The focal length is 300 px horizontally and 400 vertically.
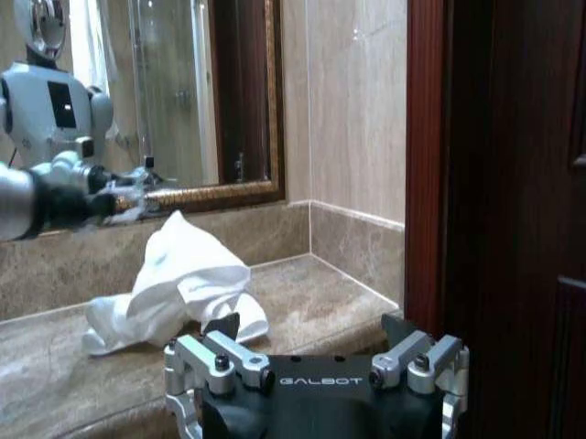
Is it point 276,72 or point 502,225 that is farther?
point 276,72

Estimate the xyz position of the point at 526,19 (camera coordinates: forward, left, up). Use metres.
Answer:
(0.431, -0.336, 0.221)

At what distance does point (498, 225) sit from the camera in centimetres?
48.5

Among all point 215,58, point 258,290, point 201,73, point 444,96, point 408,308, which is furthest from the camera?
point 201,73

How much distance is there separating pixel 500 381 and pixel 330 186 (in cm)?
45.5

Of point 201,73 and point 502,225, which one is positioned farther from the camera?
point 201,73

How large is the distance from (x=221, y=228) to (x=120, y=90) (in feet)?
5.991

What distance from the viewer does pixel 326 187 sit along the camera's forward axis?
77.6 centimetres

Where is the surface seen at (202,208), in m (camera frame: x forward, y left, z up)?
(0.710, 0.217, 0.027)

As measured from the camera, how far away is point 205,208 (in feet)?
2.338

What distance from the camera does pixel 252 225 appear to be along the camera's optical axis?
2.524 feet

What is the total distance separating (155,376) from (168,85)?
86.57 inches

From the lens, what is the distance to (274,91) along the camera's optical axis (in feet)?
2.473

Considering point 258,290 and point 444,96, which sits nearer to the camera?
point 444,96

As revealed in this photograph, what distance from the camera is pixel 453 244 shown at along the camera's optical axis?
19.02 inches

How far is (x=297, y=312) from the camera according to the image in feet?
1.849

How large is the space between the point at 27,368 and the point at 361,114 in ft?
2.192

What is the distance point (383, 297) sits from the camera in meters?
0.587

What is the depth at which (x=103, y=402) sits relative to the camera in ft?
1.250

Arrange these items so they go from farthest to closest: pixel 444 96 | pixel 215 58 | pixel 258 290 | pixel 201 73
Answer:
pixel 201 73 > pixel 215 58 > pixel 258 290 > pixel 444 96

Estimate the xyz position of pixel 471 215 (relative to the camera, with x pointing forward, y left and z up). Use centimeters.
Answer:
(49.0, -29.1, 1.0)

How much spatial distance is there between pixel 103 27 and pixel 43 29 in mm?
955

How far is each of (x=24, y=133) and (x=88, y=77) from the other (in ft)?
3.149
